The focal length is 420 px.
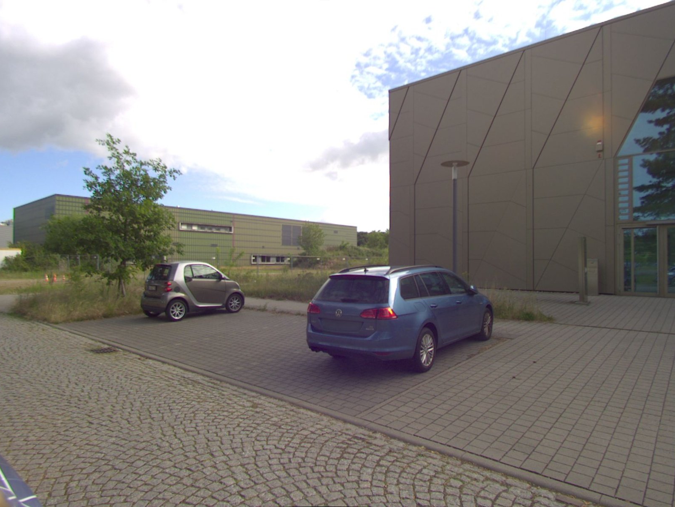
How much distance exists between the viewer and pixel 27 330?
32.1ft

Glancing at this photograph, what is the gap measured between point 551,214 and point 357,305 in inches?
554

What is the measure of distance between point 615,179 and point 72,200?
63.7m

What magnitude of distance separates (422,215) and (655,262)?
30.1ft

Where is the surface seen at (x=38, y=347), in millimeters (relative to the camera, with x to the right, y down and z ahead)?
(-5651, 1715, 7809)

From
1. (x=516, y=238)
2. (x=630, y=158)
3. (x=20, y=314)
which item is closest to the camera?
(x=20, y=314)

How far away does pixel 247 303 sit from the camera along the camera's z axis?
14.9m

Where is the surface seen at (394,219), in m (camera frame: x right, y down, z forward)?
(2.90, -1.70, 21.61)

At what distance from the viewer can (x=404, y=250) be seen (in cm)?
2116

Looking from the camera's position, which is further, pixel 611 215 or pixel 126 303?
pixel 611 215

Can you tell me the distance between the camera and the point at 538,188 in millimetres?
17230

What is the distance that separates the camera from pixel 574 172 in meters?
16.4

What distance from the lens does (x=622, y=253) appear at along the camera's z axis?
50.5 ft

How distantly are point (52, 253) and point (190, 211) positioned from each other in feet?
92.7

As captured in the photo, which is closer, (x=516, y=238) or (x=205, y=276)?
(x=205, y=276)

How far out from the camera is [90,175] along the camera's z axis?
44.2ft

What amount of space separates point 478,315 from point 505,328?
1.93 m

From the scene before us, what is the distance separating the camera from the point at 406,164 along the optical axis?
21.2m

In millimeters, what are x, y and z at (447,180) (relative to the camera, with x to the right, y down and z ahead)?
(5115, -3292, 19768)

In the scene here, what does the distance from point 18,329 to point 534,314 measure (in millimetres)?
12399

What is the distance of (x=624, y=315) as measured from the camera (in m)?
10.8

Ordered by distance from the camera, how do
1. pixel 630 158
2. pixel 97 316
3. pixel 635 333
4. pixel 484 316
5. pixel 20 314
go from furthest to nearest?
pixel 630 158 > pixel 20 314 > pixel 97 316 > pixel 635 333 > pixel 484 316

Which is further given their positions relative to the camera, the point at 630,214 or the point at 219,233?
the point at 219,233
